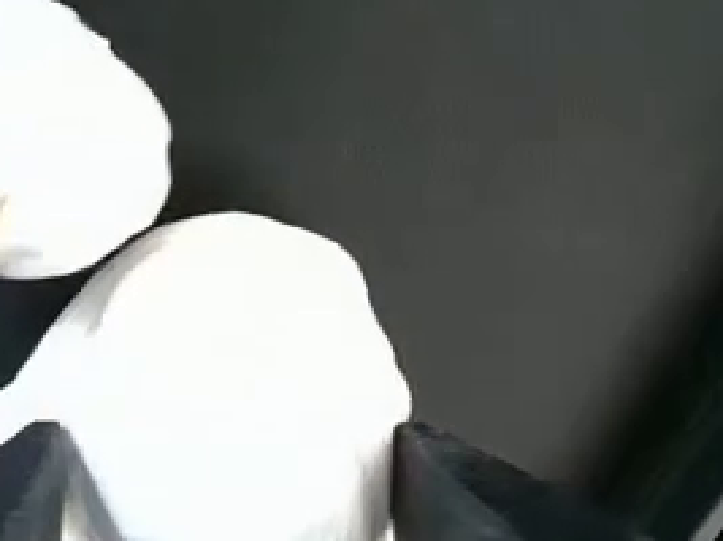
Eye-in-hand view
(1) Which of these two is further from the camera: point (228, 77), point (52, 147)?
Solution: It's point (228, 77).
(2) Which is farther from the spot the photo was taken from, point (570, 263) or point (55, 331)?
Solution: Point (570, 263) is further away.
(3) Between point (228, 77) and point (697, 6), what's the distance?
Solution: Around 7.0 cm, point to point.
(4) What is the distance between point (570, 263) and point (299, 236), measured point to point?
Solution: I get 6.2 cm.
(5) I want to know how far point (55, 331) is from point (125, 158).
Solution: About 2.7 cm.
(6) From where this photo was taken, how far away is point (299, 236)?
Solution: It's 11.1 cm away.
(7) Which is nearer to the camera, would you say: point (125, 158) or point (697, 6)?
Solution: It looks like point (125, 158) is nearer.
